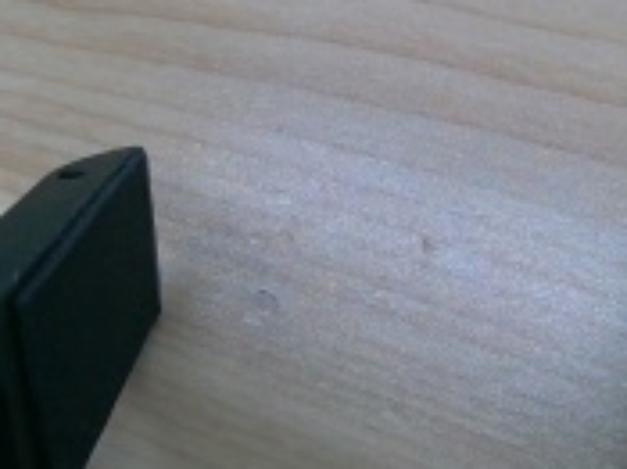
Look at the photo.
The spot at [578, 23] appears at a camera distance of 0.12 meters.
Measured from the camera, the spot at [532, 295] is 0.10 meters away.
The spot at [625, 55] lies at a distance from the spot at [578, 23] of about 0.01 meters.
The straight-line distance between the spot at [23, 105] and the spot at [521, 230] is 0.07 meters.
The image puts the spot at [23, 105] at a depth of 0.12 meters.
